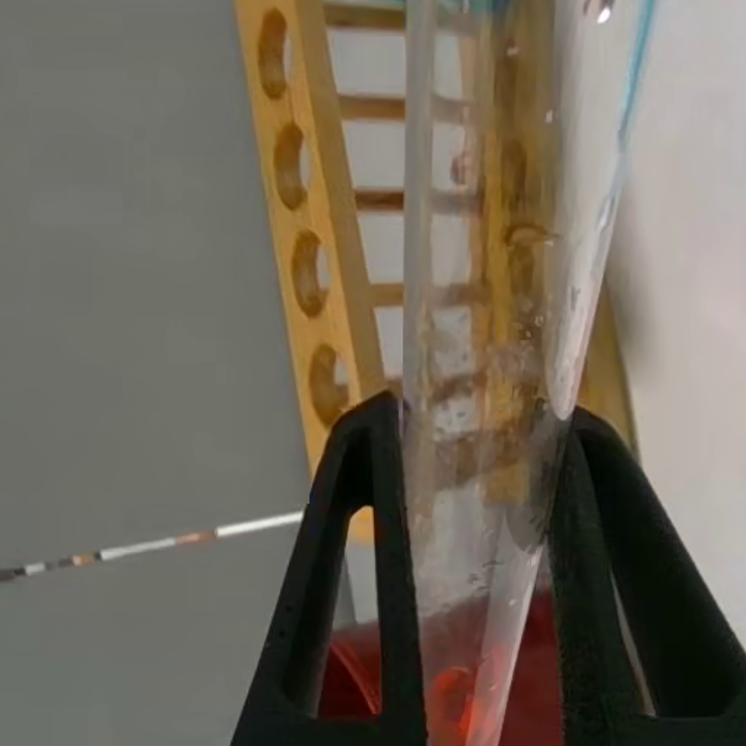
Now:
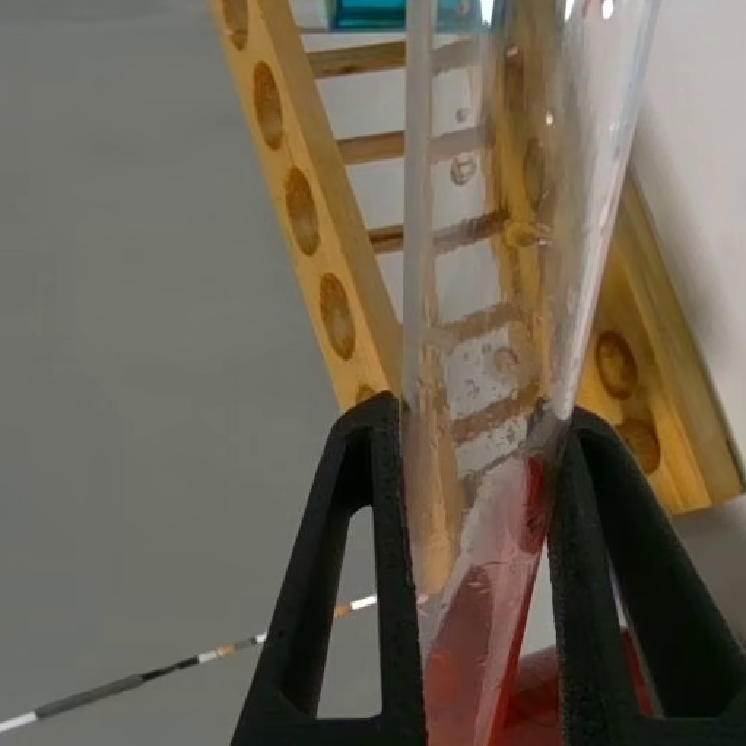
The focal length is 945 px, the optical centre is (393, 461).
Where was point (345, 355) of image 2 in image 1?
[310, 313]
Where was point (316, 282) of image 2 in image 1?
[291, 236]
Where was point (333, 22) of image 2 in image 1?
out of view
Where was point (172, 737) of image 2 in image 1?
[35, 635]
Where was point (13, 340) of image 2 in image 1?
out of view
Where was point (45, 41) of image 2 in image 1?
out of view
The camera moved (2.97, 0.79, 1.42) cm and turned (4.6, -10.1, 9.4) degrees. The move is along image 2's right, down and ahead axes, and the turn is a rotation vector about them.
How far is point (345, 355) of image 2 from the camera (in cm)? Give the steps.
Match in image 1: (310, 313)
Lens distortion: small
With the camera's turn undone = (310, 313) rotated by (-4.6, 10.1, -9.4) degrees = (460, 392)
Disparity in x = 460 - 345 = 115 px
Pixels from centre = 460 - 393 = 67 px
Depth = (focal length * move right - pixels from centre * move ahead) / disparity = (945 * 2.97 - 67 * 1.42) / 115 = (2806.65 - 95.14) / 115 = 2711.51 / 115 = 23.6 cm
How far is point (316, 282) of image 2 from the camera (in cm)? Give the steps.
Match in image 1: (291, 236)
Lens distortion: small
With the camera's turn undone = (291, 236) rotated by (-4.6, 10.1, -9.4) degrees = (429, 322)
Disparity in x = 429 - 316 = 113 px
Pixels from centre = 429 - 393 = 36 px
Depth = (focal length * move right - pixels from centre * move ahead) / disparity = (945 * 2.97 - 36 * 1.42) / 113 = (2806.65 - 51.12) / 113 = 2755.53 / 113 = 24.4 cm
